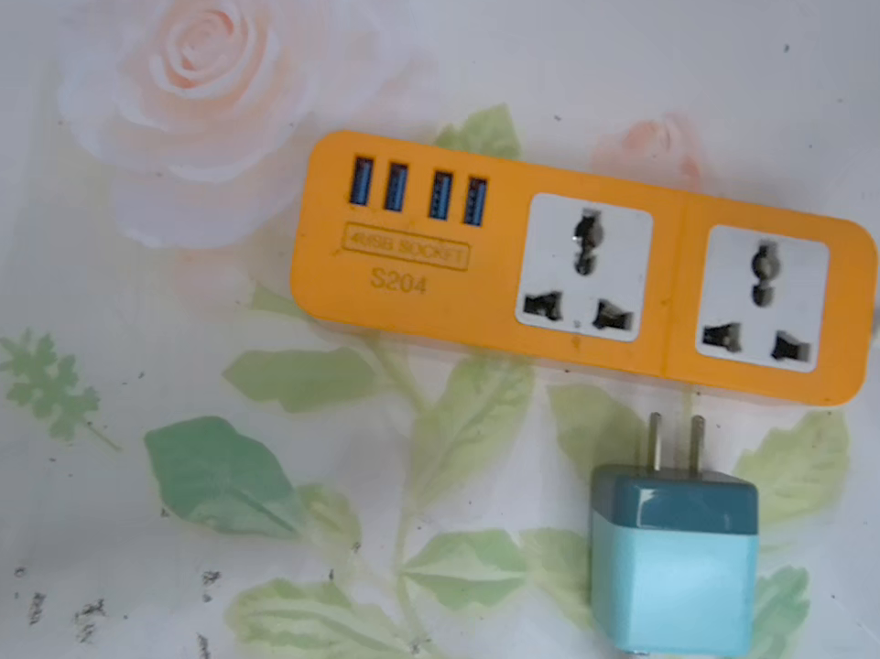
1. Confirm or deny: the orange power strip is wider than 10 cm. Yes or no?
no
